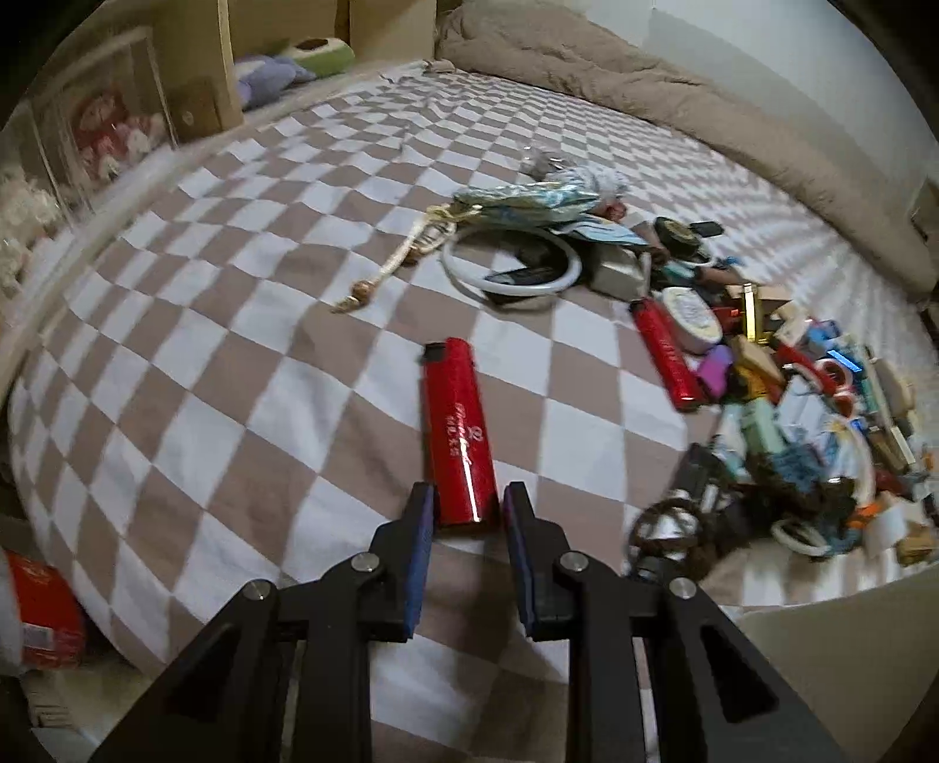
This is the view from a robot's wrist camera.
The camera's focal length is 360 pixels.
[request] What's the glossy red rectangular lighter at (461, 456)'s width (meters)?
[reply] 0.02 m
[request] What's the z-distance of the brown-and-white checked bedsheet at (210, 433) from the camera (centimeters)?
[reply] 12 cm
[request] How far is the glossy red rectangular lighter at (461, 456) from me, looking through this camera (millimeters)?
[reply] 121 mm
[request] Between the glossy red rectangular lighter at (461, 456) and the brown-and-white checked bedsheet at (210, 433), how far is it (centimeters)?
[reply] 10 cm
